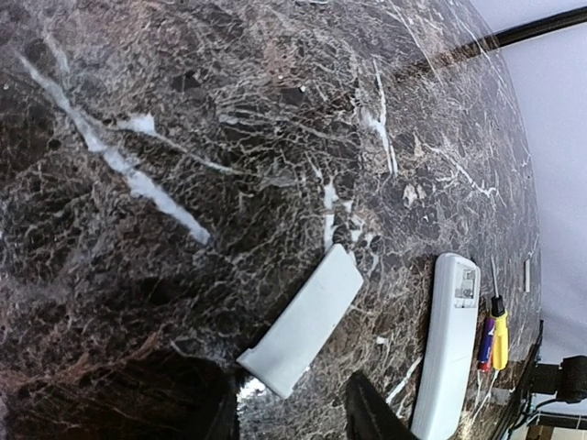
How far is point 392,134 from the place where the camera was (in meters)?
0.166

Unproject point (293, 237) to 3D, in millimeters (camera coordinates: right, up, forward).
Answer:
(3, -6, 117)

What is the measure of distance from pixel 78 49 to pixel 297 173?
0.299 ft

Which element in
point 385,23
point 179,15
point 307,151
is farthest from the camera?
point 385,23

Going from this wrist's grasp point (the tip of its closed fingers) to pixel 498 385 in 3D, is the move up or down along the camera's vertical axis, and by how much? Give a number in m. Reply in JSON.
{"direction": "down", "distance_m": 0.155}

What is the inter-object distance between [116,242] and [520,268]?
48.9cm

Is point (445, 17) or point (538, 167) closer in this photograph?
point (445, 17)

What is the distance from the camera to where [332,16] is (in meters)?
0.147

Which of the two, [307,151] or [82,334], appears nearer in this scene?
[82,334]

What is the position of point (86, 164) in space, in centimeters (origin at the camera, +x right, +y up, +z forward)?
(-5.6, 1.6, 7.5)

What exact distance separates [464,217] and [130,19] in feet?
0.821

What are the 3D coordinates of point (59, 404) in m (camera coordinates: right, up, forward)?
(-0.064, -0.052, 0.062)

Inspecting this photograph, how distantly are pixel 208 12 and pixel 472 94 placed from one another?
0.307 m

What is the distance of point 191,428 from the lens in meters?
0.061

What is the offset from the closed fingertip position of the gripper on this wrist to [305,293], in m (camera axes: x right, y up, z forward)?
(0.005, 0.027, 0.022)

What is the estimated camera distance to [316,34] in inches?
5.40

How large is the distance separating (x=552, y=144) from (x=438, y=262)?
686 millimetres

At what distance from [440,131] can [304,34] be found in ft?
0.443

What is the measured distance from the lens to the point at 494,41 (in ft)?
1.652

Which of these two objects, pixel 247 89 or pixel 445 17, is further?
pixel 445 17

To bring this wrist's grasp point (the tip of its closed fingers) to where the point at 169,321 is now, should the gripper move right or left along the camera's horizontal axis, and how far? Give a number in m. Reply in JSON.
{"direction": "left", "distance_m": 0.037}

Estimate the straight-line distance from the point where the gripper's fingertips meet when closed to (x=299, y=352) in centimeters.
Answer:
1.8

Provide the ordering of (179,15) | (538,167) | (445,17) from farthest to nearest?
1. (538,167)
2. (445,17)
3. (179,15)

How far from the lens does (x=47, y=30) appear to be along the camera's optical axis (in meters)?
0.066

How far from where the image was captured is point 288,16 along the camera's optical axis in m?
0.127

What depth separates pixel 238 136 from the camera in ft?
0.349

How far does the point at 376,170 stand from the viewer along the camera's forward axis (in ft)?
0.503
